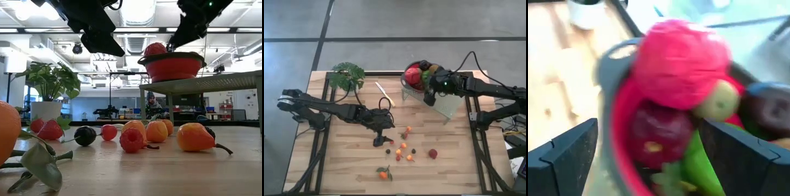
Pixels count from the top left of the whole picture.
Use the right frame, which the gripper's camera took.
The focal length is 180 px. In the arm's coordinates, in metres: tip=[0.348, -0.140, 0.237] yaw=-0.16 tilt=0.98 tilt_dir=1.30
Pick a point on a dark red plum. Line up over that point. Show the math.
Dark red plum: at (659, 130)
Going straight down, the gripper lands at: (634, 158)
Error right in the image: about 0.017 m
Error up in the image: about 0.016 m
Image right, in the arm's axes = (cos(yaw), sin(yaw)) = (cos(-0.16), sin(-0.16)) = (0.987, -0.159)
Image up, in the arm's axes = (-sin(yaw), cos(yaw)) = (0.159, 0.987)
Move = error right * image right + error up * image up = 0.017 * (0.987, -0.159) + 0.016 * (0.159, 0.987) = (0.019, 0.013) m
Goal = tip + move = (0.348, -0.140) + (0.019, 0.013) = (0.367, -0.127) m
Length of the move = sqrt(0.019^2 + 0.013^2) = 0.023 m
Lined up before the move (within 0.02 m)? 0.023 >= 0.02, so no
